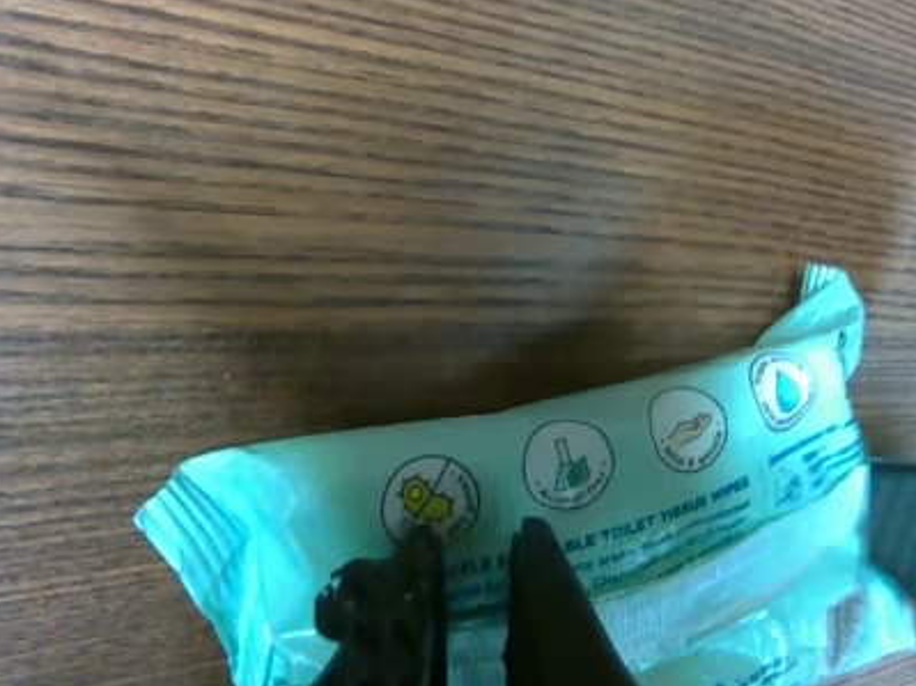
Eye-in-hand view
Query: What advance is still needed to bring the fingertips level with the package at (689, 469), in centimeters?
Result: 1.6 cm
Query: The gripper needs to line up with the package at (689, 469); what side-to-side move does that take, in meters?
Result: right by 0.032 m
